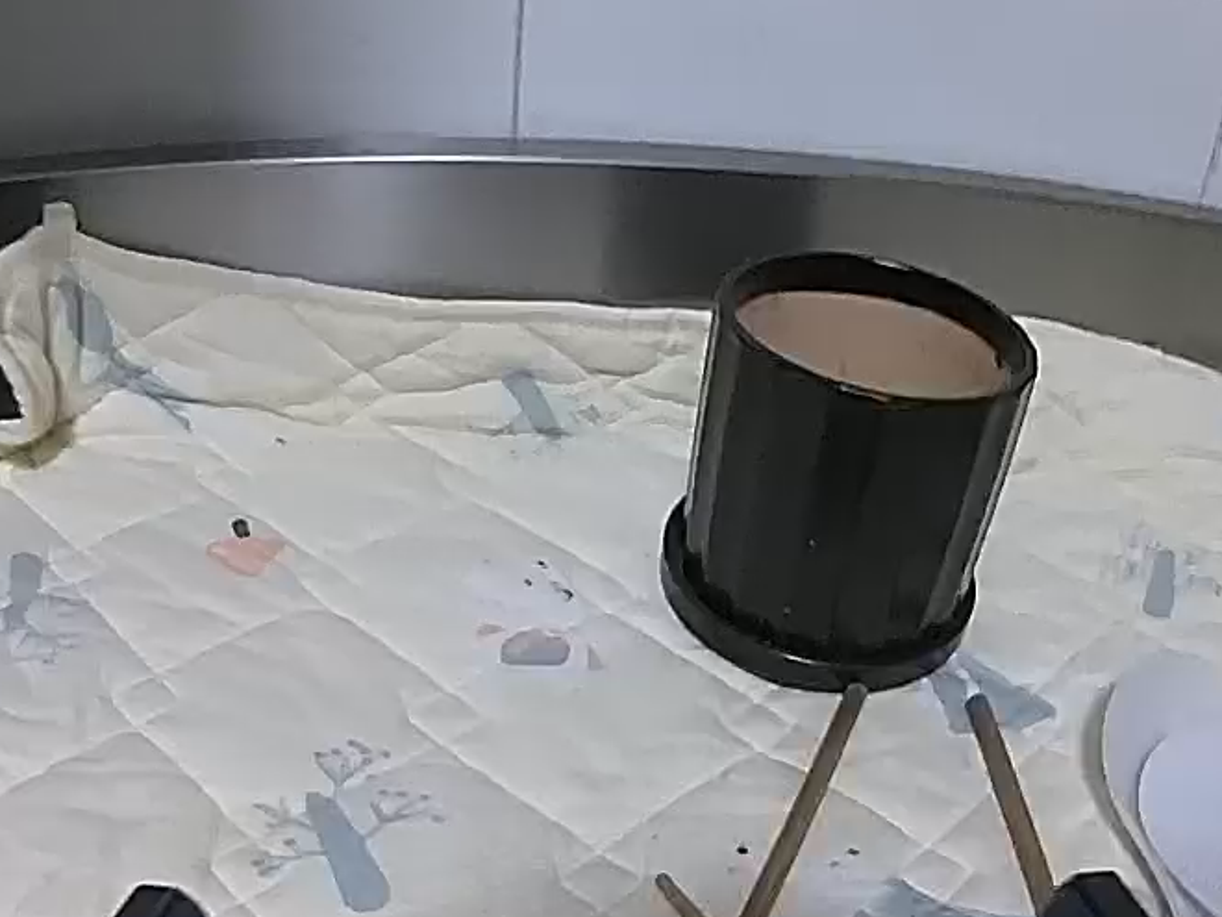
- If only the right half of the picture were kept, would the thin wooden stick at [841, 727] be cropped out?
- No
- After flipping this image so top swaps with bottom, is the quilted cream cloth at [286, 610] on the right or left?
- Left
